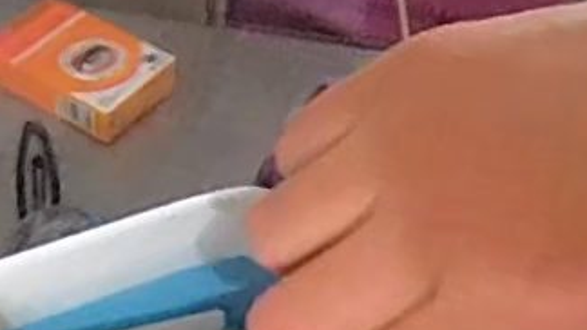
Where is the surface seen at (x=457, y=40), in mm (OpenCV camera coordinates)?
(36, -27, 236)

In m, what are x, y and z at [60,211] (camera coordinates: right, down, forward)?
(-0.090, 0.018, 0.389)

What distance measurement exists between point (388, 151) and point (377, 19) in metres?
0.39

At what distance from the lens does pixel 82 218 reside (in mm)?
380

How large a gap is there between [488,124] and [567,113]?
0.63 inches

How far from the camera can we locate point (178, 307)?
31.7cm

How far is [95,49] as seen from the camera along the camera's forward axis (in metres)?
0.51

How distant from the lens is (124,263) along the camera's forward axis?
28.6 cm

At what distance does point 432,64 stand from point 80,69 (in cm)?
30.0

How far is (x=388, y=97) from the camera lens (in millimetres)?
232

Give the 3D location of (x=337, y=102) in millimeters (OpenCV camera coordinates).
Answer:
(10, -14, 241)

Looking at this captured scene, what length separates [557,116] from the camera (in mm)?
220

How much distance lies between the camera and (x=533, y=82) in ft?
0.73

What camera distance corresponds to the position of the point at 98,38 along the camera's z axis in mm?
516

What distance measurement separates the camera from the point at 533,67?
0.740 ft
